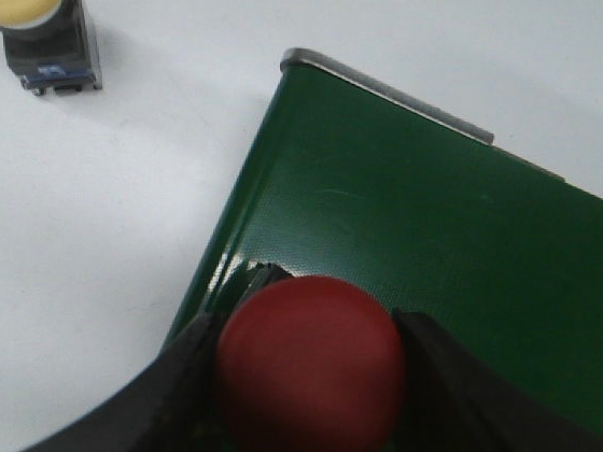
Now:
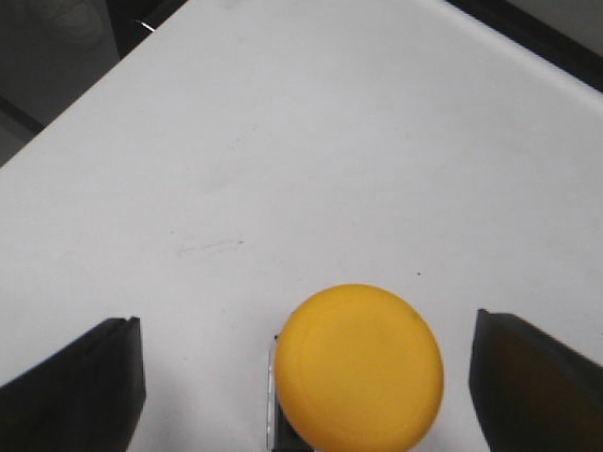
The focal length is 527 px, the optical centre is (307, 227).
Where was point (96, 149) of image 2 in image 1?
out of view
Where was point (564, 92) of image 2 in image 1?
out of view
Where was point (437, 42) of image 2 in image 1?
out of view
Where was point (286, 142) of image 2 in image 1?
out of view
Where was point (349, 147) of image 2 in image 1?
out of view
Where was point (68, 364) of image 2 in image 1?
on the gripper
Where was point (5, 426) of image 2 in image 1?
on the gripper
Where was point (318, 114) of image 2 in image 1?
out of view
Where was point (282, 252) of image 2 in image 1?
out of view
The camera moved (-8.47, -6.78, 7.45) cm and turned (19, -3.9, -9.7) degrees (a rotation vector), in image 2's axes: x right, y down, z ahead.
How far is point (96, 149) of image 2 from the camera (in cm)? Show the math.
Match in image 1: out of view, so can't triangulate
Estimated depth: about 20.9 cm
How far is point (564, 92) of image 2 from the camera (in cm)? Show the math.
Match in image 1: out of view, so can't triangulate
Estimated depth: about 25.9 cm
